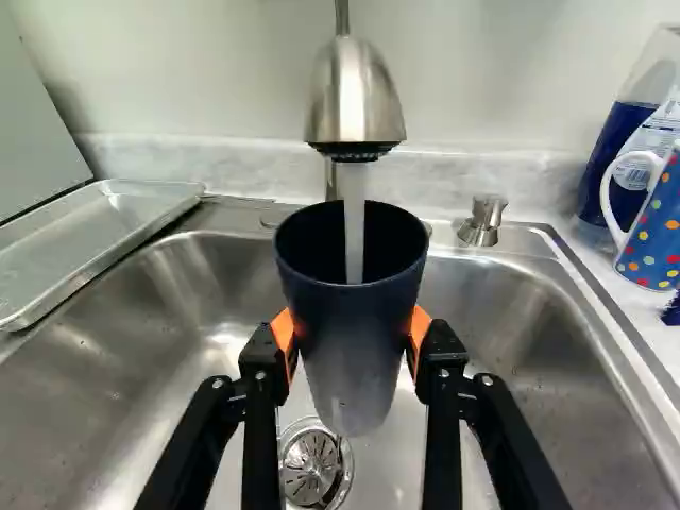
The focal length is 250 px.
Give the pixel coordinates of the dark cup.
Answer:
(357, 340)

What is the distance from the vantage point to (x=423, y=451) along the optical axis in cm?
34.2

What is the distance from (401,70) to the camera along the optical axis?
1.137ft

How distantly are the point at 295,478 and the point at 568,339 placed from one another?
365 mm

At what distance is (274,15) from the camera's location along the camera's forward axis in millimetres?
329

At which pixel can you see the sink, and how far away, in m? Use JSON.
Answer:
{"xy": [160, 318], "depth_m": 0.373}

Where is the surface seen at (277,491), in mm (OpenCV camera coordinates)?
(-23, 73, 82)

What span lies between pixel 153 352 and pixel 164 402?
0.08m

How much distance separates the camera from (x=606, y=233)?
32.6 cm

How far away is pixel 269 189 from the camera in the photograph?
0.46 m

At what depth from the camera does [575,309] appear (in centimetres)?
26.1

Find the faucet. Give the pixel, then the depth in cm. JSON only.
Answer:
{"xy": [357, 96], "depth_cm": 11.6}

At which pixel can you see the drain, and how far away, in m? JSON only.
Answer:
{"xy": [310, 468], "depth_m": 0.339}

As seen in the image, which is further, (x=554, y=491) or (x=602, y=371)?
(x=602, y=371)

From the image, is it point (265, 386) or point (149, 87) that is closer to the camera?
point (265, 386)

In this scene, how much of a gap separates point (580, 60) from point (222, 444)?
20.53 inches

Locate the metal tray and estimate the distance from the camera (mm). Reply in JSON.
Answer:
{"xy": [96, 228], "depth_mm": 378}

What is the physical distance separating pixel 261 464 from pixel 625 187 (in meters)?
0.43

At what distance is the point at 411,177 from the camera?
16.01 inches

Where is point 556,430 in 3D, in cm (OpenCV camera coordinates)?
(20.4, 16.3, 24.7)

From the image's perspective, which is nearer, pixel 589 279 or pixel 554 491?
pixel 554 491

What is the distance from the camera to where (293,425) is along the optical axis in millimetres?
374

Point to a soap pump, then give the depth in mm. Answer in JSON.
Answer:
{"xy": [485, 221], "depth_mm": 333}
